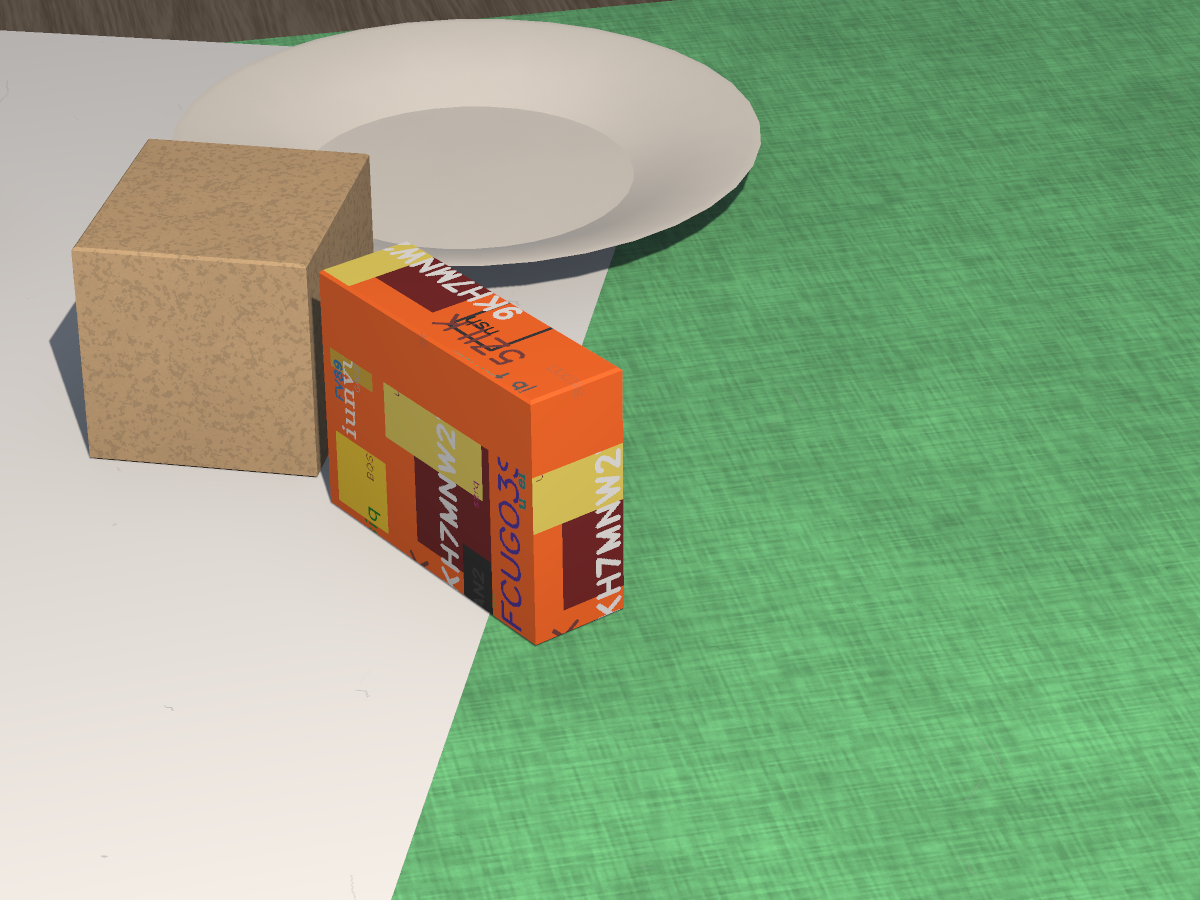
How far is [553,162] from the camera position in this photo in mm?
1156

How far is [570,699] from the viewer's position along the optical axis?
2.933 feet

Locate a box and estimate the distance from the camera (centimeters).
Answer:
(215, 304), 96.8 centimeters

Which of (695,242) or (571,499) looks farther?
(695,242)

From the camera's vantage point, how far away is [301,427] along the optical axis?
98.2cm

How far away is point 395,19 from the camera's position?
3387mm

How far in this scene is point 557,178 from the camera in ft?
3.759

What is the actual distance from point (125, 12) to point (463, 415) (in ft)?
8.421

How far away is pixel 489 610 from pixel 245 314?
0.362ft

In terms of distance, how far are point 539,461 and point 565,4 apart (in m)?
2.561

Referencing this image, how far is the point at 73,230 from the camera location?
112.5 centimetres

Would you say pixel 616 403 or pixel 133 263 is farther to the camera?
pixel 133 263

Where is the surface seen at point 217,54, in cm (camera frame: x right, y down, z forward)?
(-13.2, -13.7, 124.4)

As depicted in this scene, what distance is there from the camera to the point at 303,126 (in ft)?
3.848

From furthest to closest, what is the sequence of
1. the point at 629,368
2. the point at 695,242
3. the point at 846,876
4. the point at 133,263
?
the point at 695,242 → the point at 629,368 → the point at 133,263 → the point at 846,876

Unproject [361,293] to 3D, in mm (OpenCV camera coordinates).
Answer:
(-62, -40, 930)

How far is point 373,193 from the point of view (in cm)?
113.7

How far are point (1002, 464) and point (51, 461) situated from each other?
10.36 inches
